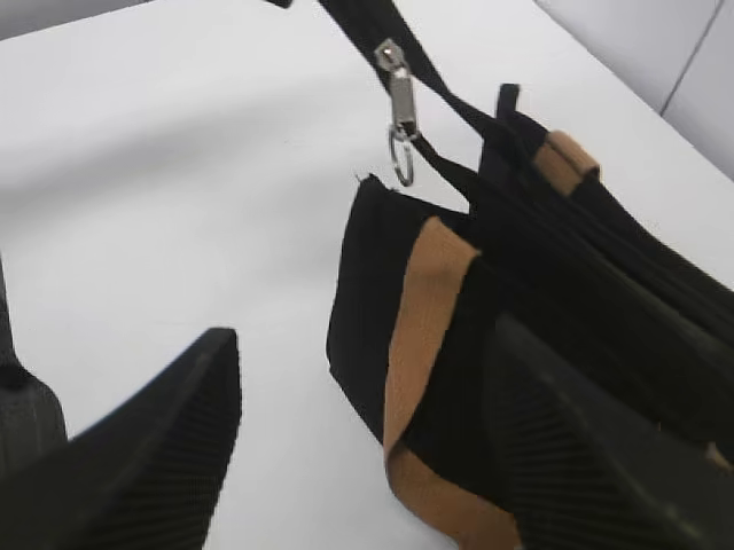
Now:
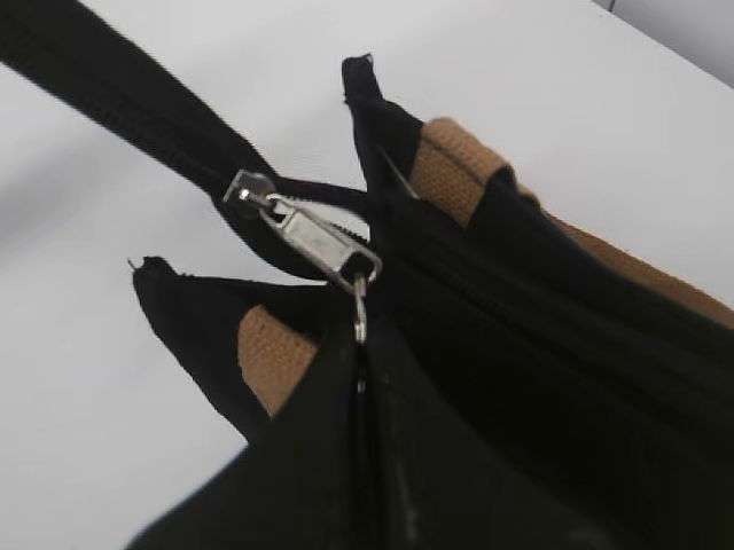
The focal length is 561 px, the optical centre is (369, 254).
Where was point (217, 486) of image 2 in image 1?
on the gripper
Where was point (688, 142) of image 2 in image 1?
[706, 225]
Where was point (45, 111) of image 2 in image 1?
[202, 86]
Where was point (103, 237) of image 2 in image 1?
[234, 190]
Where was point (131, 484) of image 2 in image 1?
hidden
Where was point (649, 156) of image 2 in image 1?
[674, 228]
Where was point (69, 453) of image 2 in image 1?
[181, 339]
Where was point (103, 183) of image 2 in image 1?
[241, 150]
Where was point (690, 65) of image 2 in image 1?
[718, 171]
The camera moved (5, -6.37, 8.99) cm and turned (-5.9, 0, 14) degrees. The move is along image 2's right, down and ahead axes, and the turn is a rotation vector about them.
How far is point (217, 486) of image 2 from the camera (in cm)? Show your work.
Same point in image 1: it moves with the camera, so can't triangulate
Estimated depth ~ 6.7 cm
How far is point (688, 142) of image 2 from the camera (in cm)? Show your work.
Same point in image 1: (706, 225)
Lens distortion: small
With the camera's turn undone = (706, 225) rotated by (5.9, 0, -14) degrees = (688, 84)
Shift in y = 84 - 142 = -58 px
Pixels from centre = 84 - 254 = -170 px
Depth = (focal length * move down - pixels from centre * move ahead) / shift = (561 * (-6.37) - (-170) * 8.99) / (-58) = (-3573.57 - (-1528.3)) / (-58) = -2045.27 / (-58) = 35.3 cm
